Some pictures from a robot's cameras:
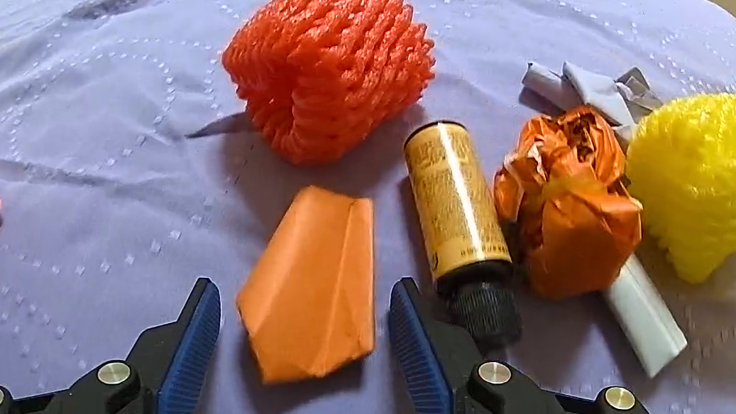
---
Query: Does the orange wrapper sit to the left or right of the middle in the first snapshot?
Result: right
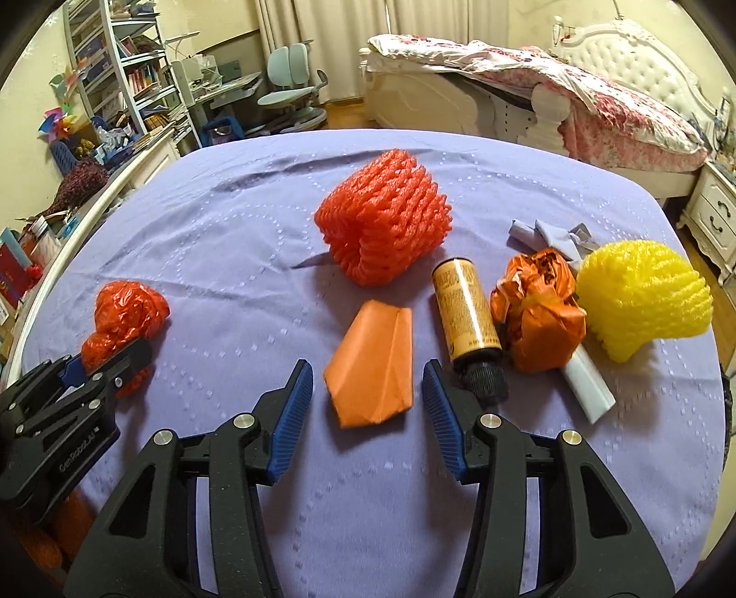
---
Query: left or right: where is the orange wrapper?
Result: right
